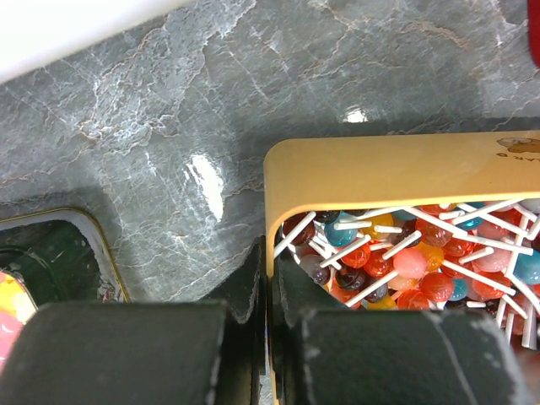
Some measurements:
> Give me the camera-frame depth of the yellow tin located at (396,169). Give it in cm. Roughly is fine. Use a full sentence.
The distance from the camera to the yellow tin located at (396,169) is 12 cm.
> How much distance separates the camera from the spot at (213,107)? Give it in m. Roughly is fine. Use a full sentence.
The z-distance from the camera to the spot at (213,107) is 0.15 m.
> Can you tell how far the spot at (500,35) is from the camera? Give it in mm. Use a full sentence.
Looking through the camera, the spot at (500,35) is about 145 mm away.
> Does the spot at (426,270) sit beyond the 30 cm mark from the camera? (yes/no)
no
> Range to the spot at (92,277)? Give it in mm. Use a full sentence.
The spot at (92,277) has a depth from the camera of 152 mm.
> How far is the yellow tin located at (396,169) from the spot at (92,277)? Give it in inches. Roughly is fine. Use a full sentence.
The segment joining the yellow tin located at (396,169) and the spot at (92,277) has a length of 6 in.
